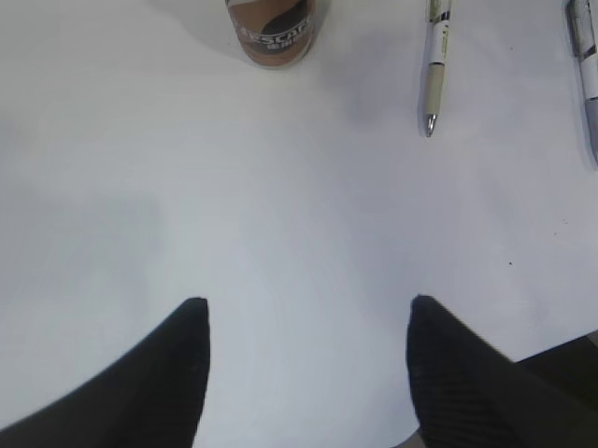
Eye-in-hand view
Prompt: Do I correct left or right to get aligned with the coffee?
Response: Left.

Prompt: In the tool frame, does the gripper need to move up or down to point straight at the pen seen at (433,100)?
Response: Up.

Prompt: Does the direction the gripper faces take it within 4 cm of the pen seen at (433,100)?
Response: No.

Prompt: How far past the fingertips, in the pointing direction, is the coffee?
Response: About 20.5 cm.

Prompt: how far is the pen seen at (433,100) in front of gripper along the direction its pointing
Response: About 25.2 cm.

